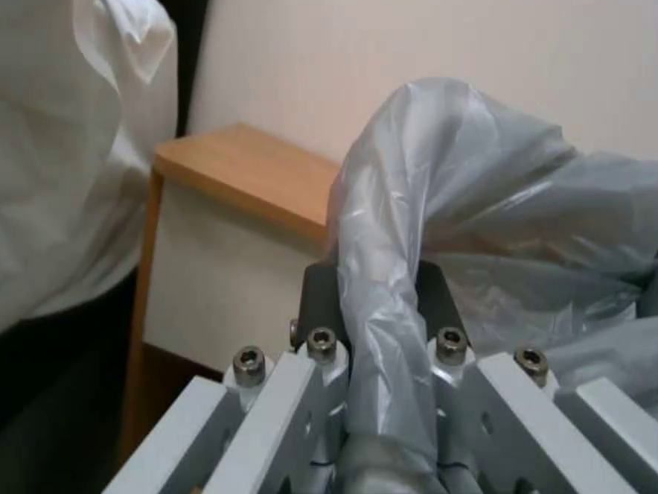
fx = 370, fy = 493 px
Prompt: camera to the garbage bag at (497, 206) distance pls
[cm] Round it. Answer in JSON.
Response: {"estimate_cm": 13}

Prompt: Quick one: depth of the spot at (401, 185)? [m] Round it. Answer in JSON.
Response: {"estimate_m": 0.11}

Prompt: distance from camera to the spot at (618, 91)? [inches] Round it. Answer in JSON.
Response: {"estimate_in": 25}

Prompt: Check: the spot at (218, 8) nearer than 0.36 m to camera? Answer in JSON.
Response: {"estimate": false}

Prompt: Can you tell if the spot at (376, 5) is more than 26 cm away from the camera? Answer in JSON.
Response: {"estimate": true}

